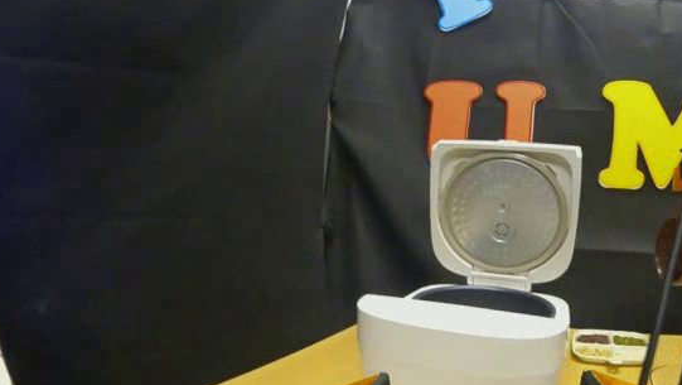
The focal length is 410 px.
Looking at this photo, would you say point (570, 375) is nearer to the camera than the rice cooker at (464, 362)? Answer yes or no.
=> No.
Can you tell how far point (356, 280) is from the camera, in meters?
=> 1.108 m.
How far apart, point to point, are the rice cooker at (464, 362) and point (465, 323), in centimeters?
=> 4.2 cm.
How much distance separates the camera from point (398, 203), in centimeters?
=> 103.8 cm.
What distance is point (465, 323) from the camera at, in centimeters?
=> 33.3 cm.
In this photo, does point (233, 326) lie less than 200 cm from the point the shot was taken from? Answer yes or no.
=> Yes.
